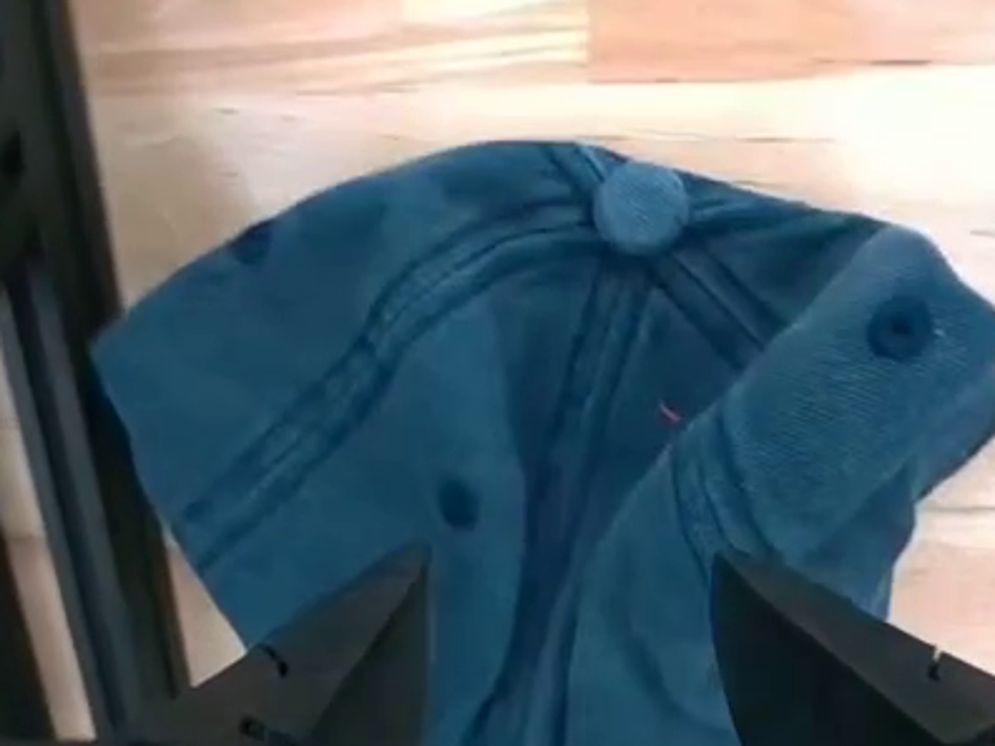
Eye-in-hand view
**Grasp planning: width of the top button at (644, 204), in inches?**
0.7 in

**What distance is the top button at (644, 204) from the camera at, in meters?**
0.158 m

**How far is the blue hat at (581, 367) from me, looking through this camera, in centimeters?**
16.9 cm

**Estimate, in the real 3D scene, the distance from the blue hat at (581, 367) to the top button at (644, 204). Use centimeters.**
3.5 cm

